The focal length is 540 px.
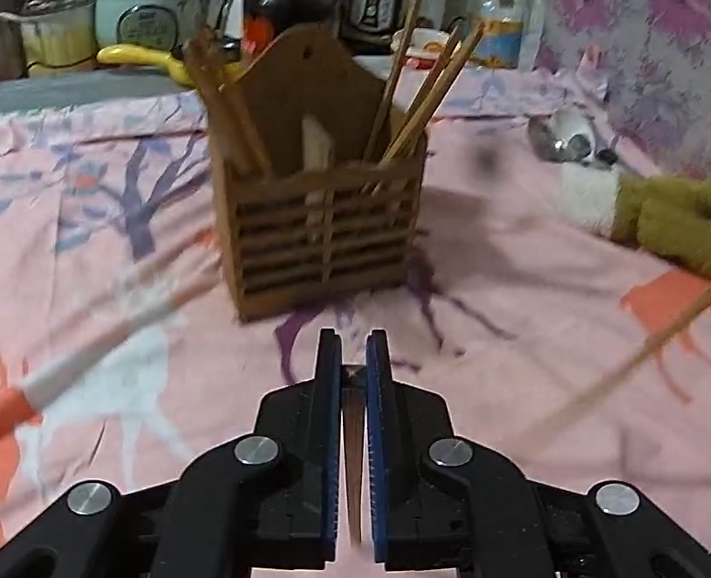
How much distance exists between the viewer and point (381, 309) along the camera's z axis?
406mm

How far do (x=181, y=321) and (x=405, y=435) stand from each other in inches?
12.62

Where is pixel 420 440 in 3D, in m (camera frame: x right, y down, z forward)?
(0.011, 0.027, 0.092)

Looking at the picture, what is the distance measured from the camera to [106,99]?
701 millimetres

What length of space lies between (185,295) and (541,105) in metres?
0.617

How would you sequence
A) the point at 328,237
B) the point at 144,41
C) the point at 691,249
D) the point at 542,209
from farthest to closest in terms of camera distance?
the point at 144,41
the point at 542,209
the point at 691,249
the point at 328,237

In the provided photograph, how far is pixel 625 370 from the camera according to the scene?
0.367m

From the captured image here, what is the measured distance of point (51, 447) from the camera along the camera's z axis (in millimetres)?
290

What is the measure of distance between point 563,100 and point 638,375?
572mm

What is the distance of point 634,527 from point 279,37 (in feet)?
1.157

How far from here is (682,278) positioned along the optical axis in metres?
0.443

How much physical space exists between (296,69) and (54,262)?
268mm

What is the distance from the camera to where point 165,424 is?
0.317 meters

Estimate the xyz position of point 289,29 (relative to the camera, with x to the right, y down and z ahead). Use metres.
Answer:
(-0.047, -0.179, 0.339)

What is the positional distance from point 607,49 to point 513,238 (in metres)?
0.459

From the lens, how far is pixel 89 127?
598 mm

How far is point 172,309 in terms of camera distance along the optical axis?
0.389 m

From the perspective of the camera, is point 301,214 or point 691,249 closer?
point 301,214

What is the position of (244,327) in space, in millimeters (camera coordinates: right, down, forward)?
(-80, 29, 385)

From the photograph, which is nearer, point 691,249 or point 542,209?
point 691,249

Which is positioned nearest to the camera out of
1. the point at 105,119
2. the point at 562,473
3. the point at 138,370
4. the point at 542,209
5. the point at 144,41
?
the point at 562,473

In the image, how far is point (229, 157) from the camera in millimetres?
313

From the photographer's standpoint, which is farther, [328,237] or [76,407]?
[328,237]
